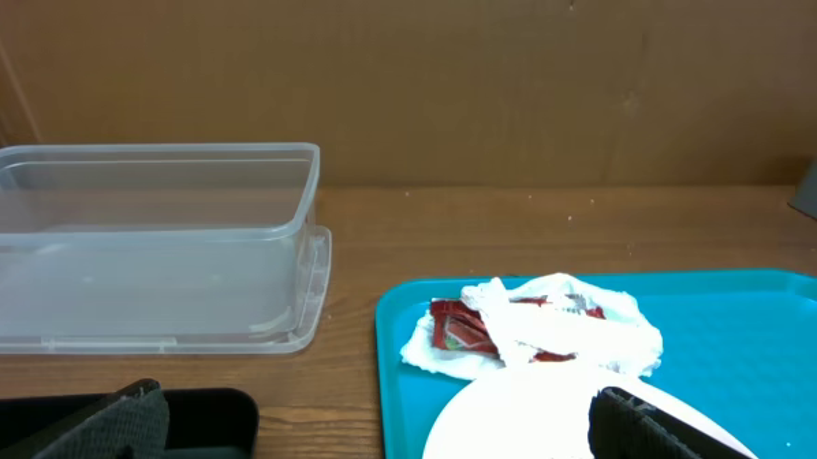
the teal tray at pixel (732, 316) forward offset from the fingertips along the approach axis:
24.0 centimetres
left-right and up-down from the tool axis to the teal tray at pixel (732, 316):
right: 30.0 centimetres / down: 14.5 centimetres
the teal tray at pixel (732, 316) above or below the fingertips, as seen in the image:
above
